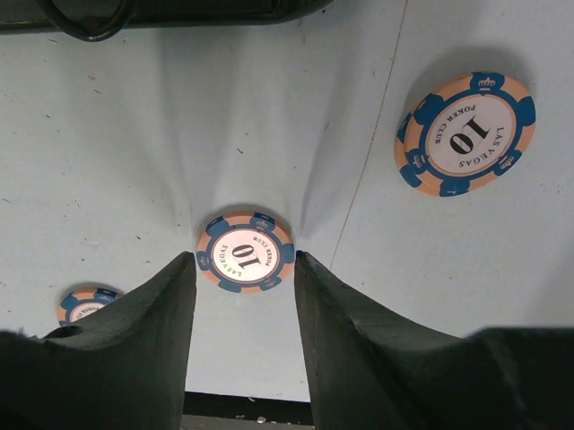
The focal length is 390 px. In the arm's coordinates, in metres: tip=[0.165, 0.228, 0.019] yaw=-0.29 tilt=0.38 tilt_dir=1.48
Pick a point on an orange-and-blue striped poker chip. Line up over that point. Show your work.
Orange-and-blue striped poker chip: pixel (247, 251)
Where the gripper would land: (246, 251)
Gap right in the image: about 0.001 m
Gap up in the image: about 0.000 m
Image right, in the arm's axes = (cos(yaw), sin(yaw)) = (cos(-0.29), sin(-0.29)) = (0.958, -0.286)
Image up, in the arm's axes = (-sin(yaw), cos(yaw)) = (0.286, 0.958)
Move = gap right * image right + gap up * image up = 0.001 * (0.958, -0.286) + 0.000 * (0.286, 0.958) = (0.001, 0.000) m
Target = tip + move = (0.165, 0.228) + (0.001, 0.000) = (0.166, 0.228) m
Length of the move = sqrt(0.001^2 + 0.000^2) = 0.001 m
Lined up already (within 0.02 m)? 0.001 < 0.02, so yes
